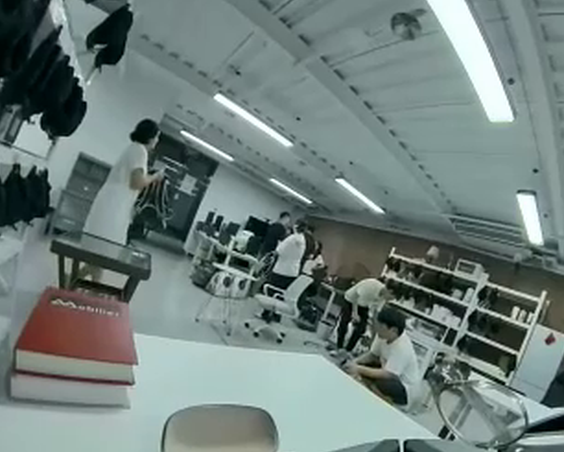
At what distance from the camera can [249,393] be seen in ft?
1.744

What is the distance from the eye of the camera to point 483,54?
1290 mm

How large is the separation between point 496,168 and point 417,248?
84.11 inches

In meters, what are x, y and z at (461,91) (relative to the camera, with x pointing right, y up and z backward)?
(1.417, 1.281, -2.083)

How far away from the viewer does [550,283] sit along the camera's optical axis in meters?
2.800

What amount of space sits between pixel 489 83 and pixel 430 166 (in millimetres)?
2256

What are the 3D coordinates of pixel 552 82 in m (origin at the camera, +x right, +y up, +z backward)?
(1.646, 1.155, -1.295)

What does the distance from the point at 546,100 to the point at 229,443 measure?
235.4 centimetres

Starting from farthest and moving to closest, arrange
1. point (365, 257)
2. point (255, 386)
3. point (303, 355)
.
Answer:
point (365, 257)
point (303, 355)
point (255, 386)

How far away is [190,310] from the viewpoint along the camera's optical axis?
11.300 feet

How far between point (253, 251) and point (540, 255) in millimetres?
4795

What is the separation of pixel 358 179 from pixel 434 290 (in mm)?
2388

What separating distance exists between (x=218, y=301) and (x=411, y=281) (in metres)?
3.121

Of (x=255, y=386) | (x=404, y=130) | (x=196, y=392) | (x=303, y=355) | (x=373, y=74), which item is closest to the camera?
(x=196, y=392)

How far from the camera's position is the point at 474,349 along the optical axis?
10.180ft

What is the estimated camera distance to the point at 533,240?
8.522 feet

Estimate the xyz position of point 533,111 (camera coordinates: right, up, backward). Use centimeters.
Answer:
(164.2, 96.7, -146.2)

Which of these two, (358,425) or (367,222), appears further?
(367,222)

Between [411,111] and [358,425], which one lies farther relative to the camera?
[411,111]

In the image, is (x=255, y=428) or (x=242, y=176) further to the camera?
(x=242, y=176)

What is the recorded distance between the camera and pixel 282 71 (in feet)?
10.500

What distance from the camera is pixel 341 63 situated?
2711 millimetres

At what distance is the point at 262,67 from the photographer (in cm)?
346.6
